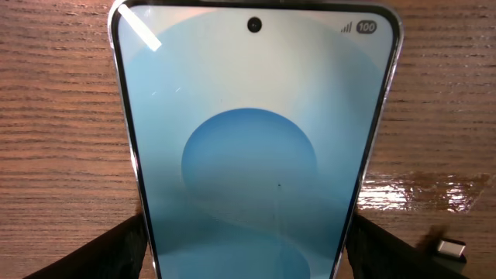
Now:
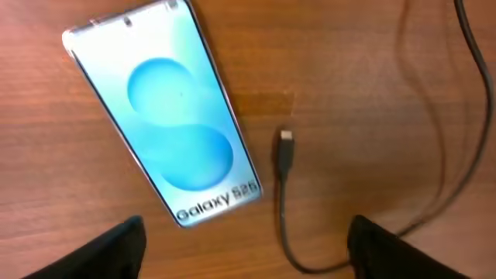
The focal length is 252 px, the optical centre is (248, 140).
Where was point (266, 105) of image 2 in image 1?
[423, 193]
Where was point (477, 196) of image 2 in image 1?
out of view
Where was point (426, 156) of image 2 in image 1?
out of view
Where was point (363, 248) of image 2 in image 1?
on the gripper
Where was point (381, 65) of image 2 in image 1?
out of view
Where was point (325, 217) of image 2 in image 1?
out of view
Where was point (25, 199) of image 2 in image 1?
out of view
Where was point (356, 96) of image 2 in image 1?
out of view
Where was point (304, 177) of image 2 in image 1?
out of view
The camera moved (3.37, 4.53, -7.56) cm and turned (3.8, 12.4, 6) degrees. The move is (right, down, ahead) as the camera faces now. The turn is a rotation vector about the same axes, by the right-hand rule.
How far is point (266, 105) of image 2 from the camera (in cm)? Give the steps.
Same point in image 1: (423, 193)
Lens distortion: small
Corrected for the turn = (423, 193) rotated by (-3.8, -12.4, -6) degrees = (358, 189)
Parallax in x = 358 - 266 = 92 px
Pixels from centre = 358 - 248 = 110 px
Depth = (focal length * move right - pixels from centre * move ahead) / parallax = (252 * 3.37 - 110 * (-7.56)) / 92 = (849.24 - (-831.6)) / 92 = 1680.84 / 92 = 18.3 cm
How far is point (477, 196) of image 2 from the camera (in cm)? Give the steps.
Same point in image 1: out of view, so can't triangulate
Estimated depth: about 27.5 cm
